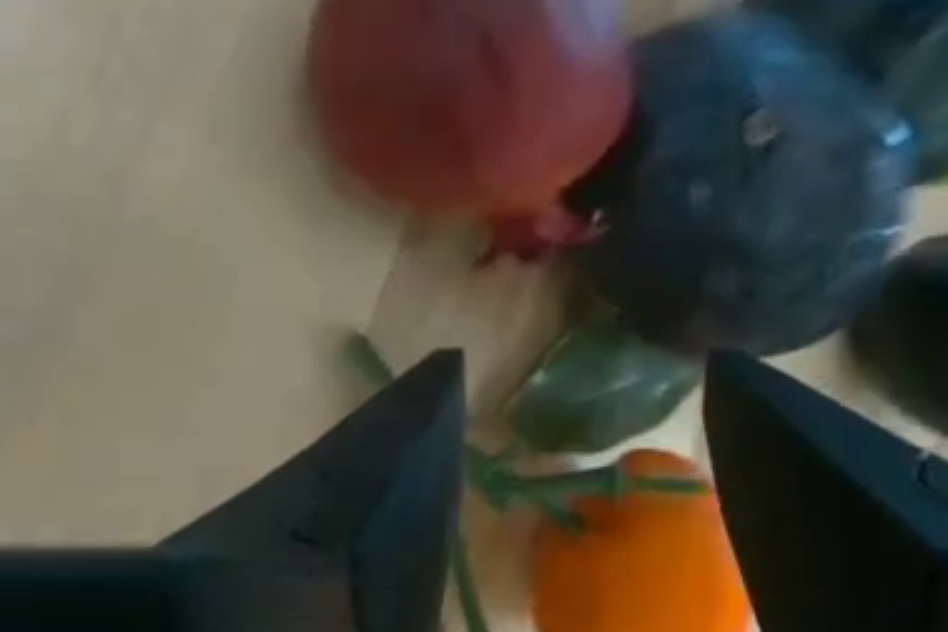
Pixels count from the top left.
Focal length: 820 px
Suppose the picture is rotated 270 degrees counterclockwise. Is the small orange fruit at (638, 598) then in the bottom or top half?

bottom

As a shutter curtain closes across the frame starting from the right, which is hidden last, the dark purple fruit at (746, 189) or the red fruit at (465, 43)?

the red fruit

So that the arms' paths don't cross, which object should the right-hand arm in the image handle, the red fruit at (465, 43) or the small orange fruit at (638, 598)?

the small orange fruit

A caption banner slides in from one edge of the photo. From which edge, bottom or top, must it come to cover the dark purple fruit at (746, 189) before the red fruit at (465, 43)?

bottom

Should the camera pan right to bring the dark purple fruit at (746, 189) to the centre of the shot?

yes

